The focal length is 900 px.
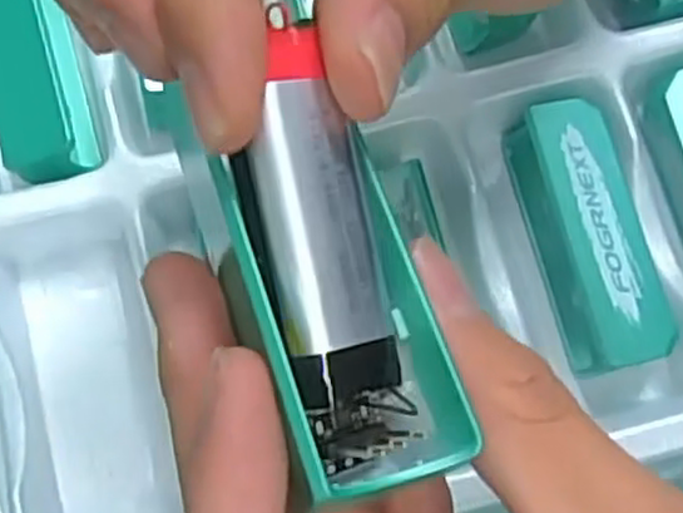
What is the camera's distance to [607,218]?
0.859ft

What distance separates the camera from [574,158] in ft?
0.870

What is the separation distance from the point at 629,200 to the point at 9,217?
0.185m

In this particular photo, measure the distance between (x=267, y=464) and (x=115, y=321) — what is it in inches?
6.80

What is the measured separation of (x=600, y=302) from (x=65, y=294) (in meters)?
0.162

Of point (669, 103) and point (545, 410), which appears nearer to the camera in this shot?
point (545, 410)

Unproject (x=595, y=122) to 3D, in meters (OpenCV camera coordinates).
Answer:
(0.076, -0.040, 0.272)

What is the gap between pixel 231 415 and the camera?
0.122m

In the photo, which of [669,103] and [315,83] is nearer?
[315,83]

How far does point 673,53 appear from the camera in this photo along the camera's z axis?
0.279 metres

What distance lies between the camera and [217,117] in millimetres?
123

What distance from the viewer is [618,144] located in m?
0.273

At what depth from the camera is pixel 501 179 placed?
28.9 centimetres

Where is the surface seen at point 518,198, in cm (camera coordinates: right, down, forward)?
(5.6, -1.8, 28.9)

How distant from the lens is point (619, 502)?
132mm

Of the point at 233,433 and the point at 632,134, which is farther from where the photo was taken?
the point at 632,134

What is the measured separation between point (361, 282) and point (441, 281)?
18mm

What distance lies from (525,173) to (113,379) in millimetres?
145

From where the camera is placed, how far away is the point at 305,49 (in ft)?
0.436

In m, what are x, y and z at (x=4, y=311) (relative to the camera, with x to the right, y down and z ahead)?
(-0.107, 0.017, 0.279)
